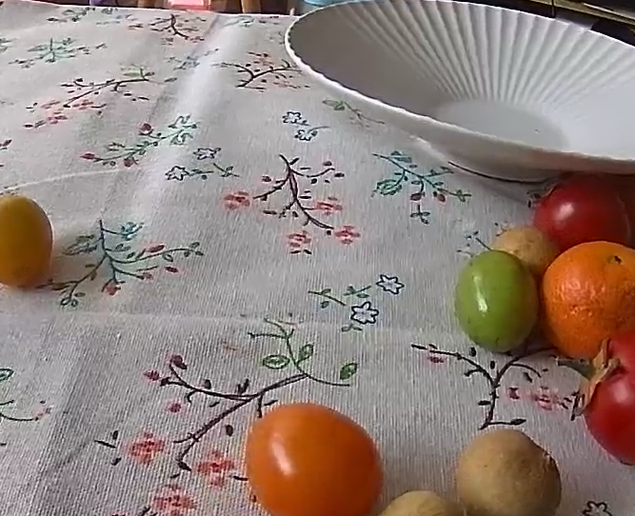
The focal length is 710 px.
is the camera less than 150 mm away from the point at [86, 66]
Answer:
no
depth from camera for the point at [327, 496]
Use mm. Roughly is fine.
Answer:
152 mm
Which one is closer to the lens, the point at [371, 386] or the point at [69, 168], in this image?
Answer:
the point at [371, 386]
